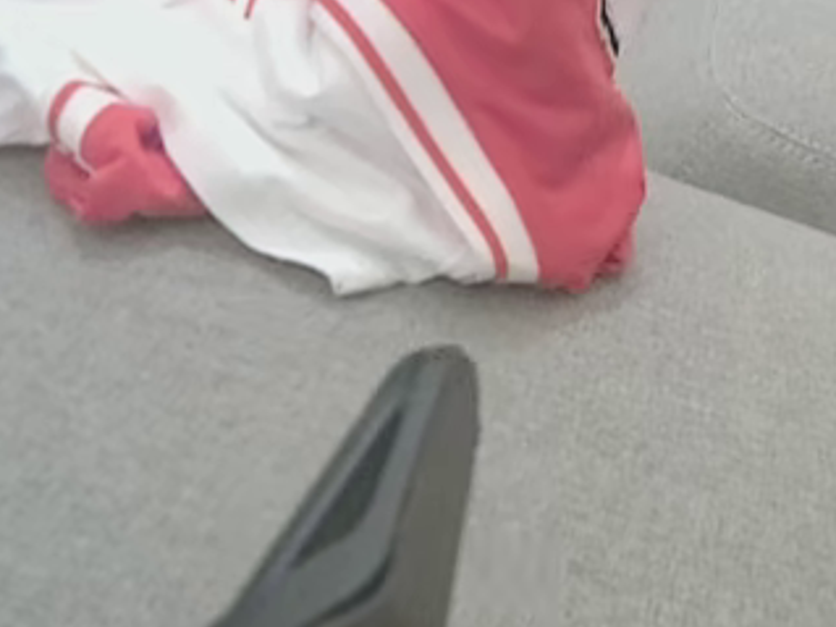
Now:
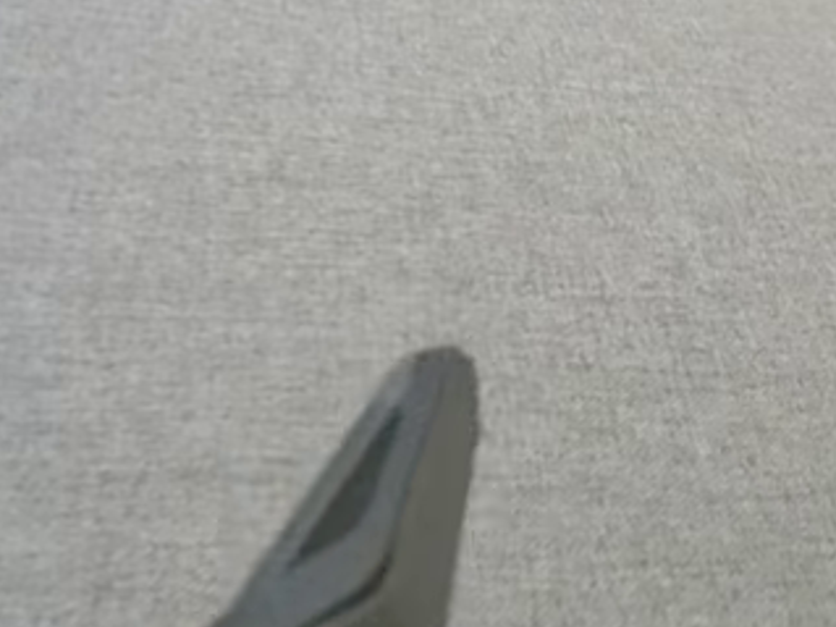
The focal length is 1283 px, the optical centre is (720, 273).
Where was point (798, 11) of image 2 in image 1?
out of view
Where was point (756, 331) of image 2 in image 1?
out of view
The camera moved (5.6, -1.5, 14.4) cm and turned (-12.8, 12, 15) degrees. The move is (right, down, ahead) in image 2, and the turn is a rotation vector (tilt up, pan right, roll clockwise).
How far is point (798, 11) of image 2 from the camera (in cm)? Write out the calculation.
In image 1: out of view, so can't triangulate
Depth ~ 31.3 cm
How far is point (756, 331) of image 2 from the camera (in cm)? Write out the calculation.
In image 1: out of view, so can't triangulate
Depth ~ 20.6 cm
